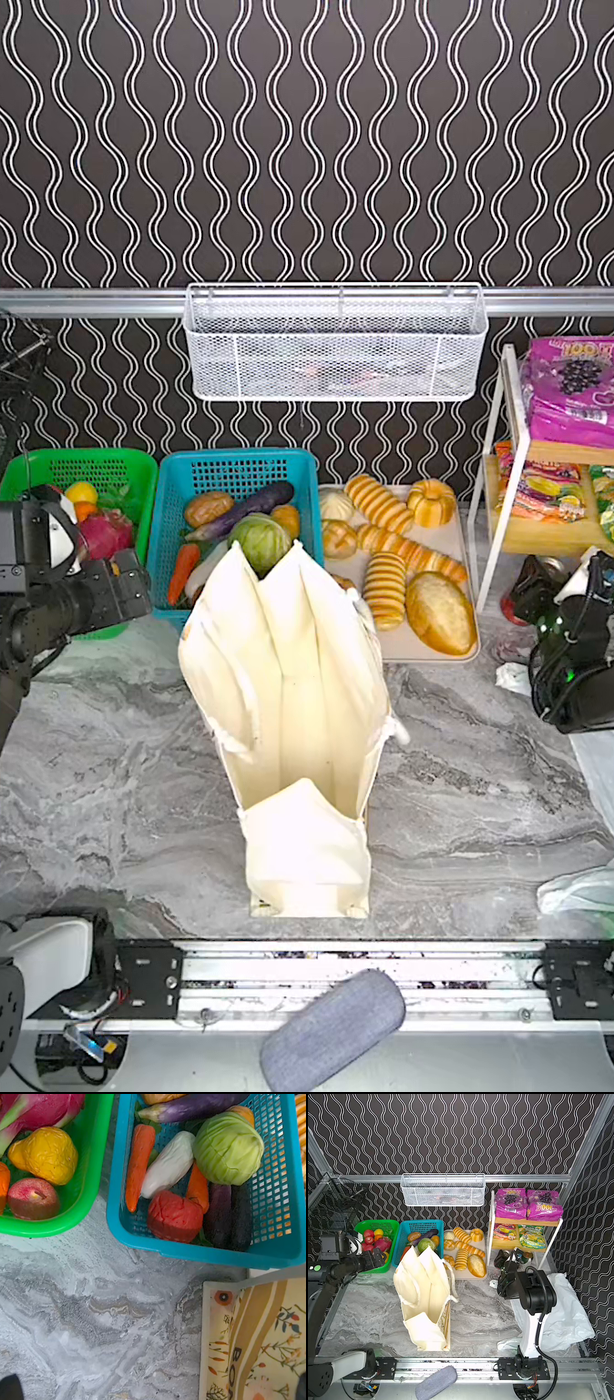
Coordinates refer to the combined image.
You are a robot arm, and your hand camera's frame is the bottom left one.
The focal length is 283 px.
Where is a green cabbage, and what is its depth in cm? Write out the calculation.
Pixel: (228, 1148)
Edge pixels: (204, 1122), (251, 1176)
Span in pixels = sqrt((251 - 204)^2 + (1176 - 1122)^2) = 72 px
Physical span ≈ 9.4 cm
Distance from the camera = focal length * physical span / span in pixels = 283 * 9.4 / 72 = 36.9 cm
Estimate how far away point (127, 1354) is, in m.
0.366
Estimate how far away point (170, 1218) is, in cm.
36.2
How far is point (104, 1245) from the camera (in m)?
0.396
